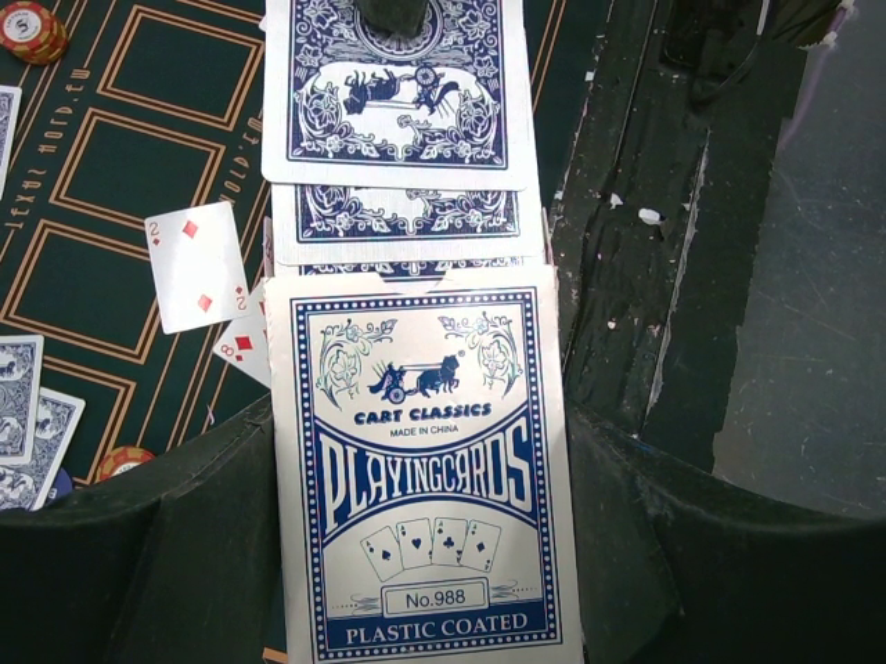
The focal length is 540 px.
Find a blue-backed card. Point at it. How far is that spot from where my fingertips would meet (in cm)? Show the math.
Where the fingertips would meet: pixel (426, 402), depth ~ 14.9 cm
Blue-backed card: pixel (429, 109), depth ~ 12.9 cm
Ahead = object depth - fingertip depth = 12.9 - 14.9 = -2.0 cm
Right of the fingertips ~ 0.1 cm
Down from the fingertips ~ -7.2 cm
Total distance = sqrt(ahead**2 + right**2 + down**2) = sqrt((-2.0)**2 + 0.1**2 + (-7.2)**2) = 7.5 cm
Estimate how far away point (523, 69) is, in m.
0.132
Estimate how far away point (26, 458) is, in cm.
35.9
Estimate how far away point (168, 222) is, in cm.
39.1
